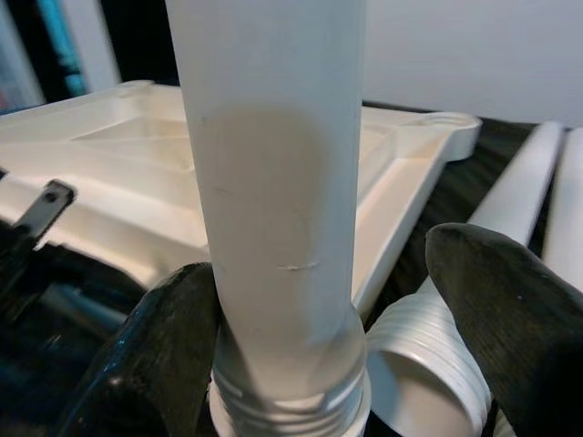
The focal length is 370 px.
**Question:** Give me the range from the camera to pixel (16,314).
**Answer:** 146 mm

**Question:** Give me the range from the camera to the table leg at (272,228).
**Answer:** 69 mm

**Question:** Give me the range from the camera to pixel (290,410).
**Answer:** 83 mm

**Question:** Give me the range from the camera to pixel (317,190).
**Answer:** 68 mm

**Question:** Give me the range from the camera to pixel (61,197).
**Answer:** 163 mm

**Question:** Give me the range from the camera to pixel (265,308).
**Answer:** 78 mm

